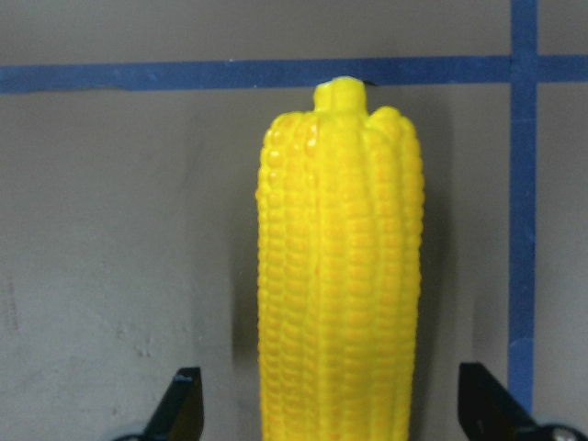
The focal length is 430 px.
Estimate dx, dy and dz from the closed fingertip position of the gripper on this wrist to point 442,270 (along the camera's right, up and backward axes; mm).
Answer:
(43, 39, -1)

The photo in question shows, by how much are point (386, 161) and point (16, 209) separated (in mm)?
134

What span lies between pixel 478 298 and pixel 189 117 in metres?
0.127

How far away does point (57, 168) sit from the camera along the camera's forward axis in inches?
6.11

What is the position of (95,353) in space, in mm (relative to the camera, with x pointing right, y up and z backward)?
(-76, -50, -162)

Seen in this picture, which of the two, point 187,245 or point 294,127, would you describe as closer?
point 294,127

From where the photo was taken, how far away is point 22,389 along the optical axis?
0.162m

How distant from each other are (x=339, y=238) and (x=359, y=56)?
0.076 meters

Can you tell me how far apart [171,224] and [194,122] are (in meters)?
0.038

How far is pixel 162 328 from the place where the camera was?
0.529ft

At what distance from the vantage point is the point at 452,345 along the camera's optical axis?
16.4cm

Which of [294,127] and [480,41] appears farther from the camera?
[480,41]

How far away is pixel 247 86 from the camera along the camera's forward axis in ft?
0.506

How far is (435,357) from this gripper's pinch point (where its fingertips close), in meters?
0.043

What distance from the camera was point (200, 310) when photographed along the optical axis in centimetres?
16.1

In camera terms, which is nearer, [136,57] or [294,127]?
[294,127]

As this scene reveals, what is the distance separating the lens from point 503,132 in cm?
15.7

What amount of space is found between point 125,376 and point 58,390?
26mm

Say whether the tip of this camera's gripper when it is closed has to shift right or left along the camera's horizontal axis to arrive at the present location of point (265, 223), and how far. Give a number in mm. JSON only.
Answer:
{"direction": "left", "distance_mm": 21}

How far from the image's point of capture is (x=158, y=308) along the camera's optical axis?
0.161 m

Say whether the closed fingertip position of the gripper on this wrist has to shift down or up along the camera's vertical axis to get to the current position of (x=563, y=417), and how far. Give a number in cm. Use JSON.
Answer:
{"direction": "down", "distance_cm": 2.0}

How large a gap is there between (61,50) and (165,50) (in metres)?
0.037

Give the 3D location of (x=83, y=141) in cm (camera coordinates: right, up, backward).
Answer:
(-7.7, 2.9, -15.5)

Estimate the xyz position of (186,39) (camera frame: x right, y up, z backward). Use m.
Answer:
(-0.039, 0.065, -0.152)

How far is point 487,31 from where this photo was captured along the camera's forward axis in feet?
0.505
